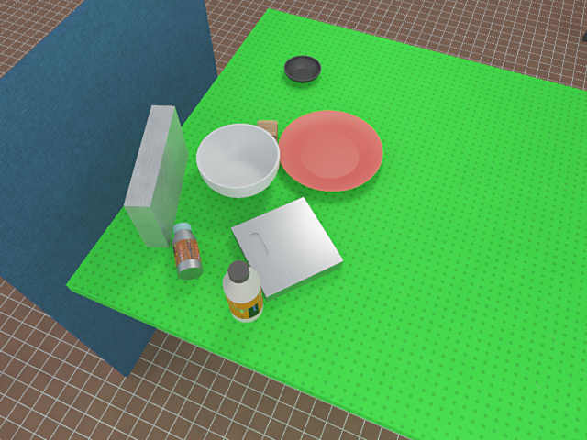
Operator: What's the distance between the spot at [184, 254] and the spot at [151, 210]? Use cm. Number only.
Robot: 9.5
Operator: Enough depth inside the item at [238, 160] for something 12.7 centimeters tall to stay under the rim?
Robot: no
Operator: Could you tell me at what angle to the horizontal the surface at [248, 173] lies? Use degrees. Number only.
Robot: 0
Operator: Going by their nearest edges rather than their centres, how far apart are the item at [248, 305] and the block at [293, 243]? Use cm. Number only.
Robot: 0.5
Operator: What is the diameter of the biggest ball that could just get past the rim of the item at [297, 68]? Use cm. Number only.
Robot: 7.7
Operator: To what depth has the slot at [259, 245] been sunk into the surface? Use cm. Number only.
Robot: 0.3
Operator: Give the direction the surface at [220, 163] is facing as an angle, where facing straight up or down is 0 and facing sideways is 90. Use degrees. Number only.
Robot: 41
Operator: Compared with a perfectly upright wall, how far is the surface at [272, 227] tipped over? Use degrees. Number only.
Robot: 90
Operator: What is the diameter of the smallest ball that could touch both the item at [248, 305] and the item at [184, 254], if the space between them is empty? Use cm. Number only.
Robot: 6.4
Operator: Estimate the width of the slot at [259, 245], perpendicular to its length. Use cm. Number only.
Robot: 1.8
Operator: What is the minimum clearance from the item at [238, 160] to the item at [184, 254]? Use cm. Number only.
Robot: 7.5
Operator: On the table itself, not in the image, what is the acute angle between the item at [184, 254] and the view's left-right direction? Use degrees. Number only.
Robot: 74
